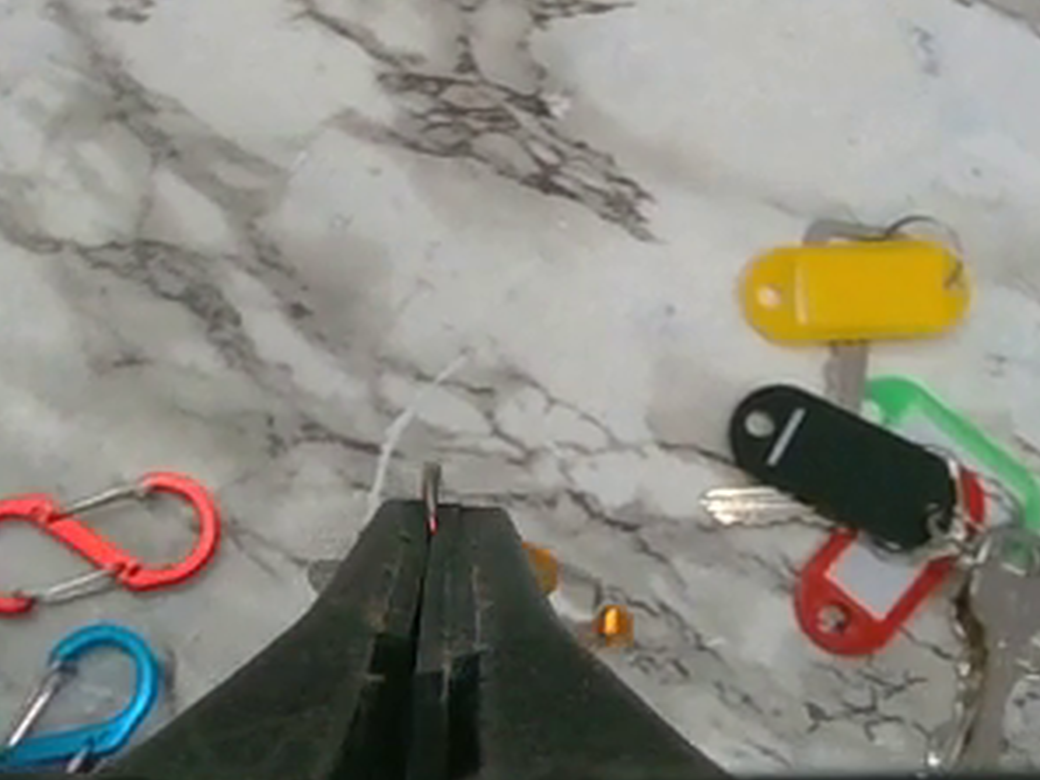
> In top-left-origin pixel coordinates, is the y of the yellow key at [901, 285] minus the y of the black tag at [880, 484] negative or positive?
negative
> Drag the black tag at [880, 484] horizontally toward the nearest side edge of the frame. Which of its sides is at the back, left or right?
left
